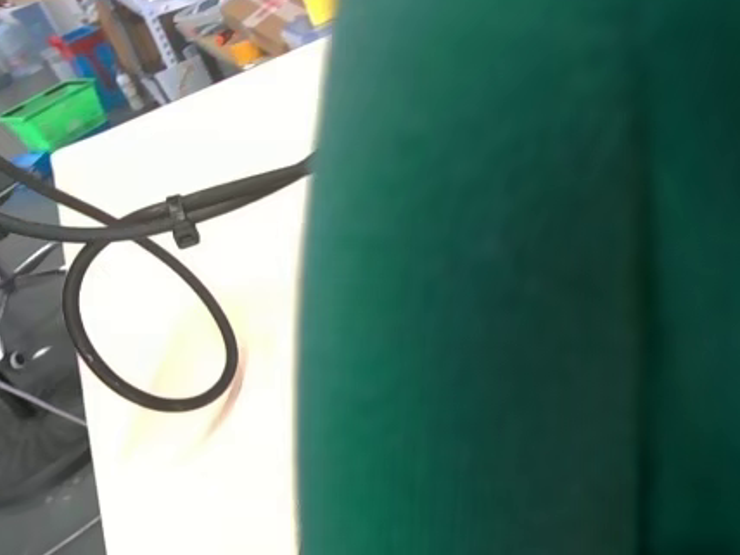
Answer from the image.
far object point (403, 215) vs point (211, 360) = Point (211, 360)
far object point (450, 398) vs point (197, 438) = Point (197, 438)
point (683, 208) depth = 2.0in
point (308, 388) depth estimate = 2.4in
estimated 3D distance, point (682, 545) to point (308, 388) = 1.5in
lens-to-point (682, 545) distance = 2.3in
